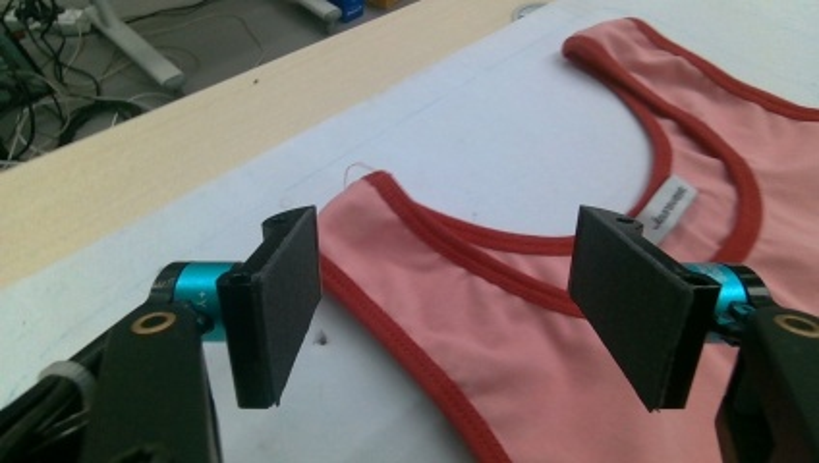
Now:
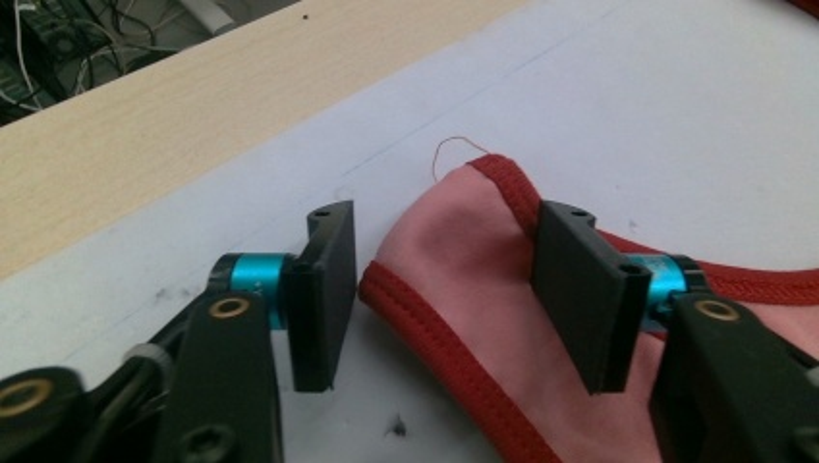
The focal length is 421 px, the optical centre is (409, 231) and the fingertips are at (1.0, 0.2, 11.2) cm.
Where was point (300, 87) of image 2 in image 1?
[253, 133]
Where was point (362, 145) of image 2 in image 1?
[298, 171]
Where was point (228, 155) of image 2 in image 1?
[200, 182]
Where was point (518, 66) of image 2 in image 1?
[406, 116]
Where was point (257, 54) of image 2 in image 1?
[220, 110]
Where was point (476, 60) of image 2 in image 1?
[377, 112]
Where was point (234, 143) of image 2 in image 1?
[204, 174]
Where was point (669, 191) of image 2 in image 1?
[500, 194]
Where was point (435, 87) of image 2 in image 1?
[348, 131]
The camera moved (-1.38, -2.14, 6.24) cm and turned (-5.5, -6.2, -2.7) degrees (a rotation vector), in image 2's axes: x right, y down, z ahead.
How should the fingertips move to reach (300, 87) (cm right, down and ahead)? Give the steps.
Same point in image 1: (253, 133)
Lens distortion: small
Without the rotation = (253, 133) rotated by (5.5, 6.2, 2.7) degrees = (305, 87)
Parallax in x = 305 - 300 = 5 px, too small to triangulate
Depth ≈ 17.2 cm
Right of the camera = (x - centre x) · depth / focal length = (300 - 409) · 17.2 / 421 = -4.5 cm
Down from the camera = (y - centre y) · depth / focal length = (87 - 231) · 17.2 / 421 = -5.9 cm
From the fingertips = (right, down, depth) - fingertips = (-4.5, -5.9, 17.2) - (1.0, 0.2, 11.2) = (-5.5, -6.1, 6.0) cm
Between the fingers? no
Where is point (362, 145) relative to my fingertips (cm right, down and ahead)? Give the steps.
Same point in image 1: (298, 171)
Lens distortion: small
Without the rotation = (298, 171) rotated by (5.5, 6.2, 2.7) degrees = (348, 127)
Parallax in y = 127 - 145 = -18 px
Pixels from centre = 127 - 231 = -104 px
Depth = (focal length · move down - pixels from centre · move ahead) / parallax = (421 · (-2.14) - (-104) · 6.24) / (-18) = (-900.94 - (-648.96)) / (-18) = -251.98 / (-18) = 14.0 cm
Right of the camera = (x - centre x) · depth / focal length = (362 - 409) · 14.0 / 421 = -1.6 cm
Down from the camera = (y - centre y) · depth / focal length = (145 - 231) · 14.0 / 421 = -2.9 cm
From the fingertips = (right, down, depth) - fingertips = (-1.6, -2.9, 14.0) - (1.0, 0.2, 11.2) = (-2.6, -3.1, 2.8) cm
Between the fingers? no
